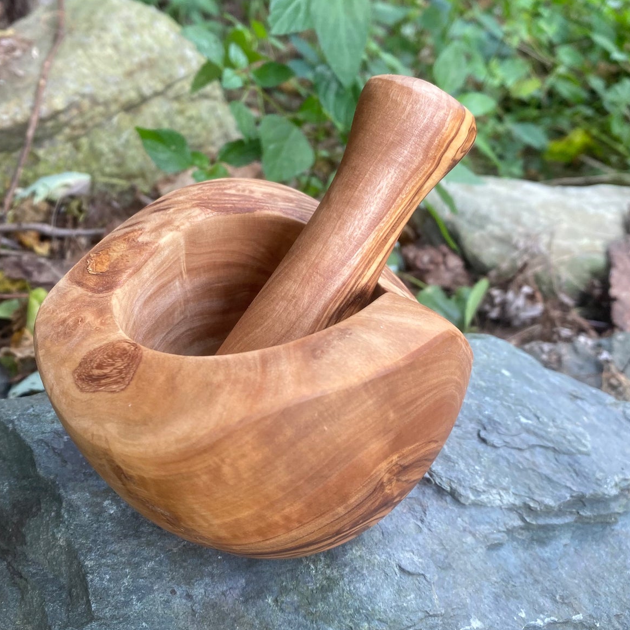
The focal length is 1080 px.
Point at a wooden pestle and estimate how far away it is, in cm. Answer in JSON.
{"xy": [361, 210], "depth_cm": 32.7}
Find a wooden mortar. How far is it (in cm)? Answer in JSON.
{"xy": [243, 406], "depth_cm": 28.5}
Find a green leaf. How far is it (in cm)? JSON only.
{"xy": [341, 19], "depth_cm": 42.9}
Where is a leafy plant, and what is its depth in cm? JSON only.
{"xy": [284, 75], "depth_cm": 45.8}
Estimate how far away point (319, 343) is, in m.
0.295
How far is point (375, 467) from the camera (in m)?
0.293
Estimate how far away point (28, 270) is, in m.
0.481
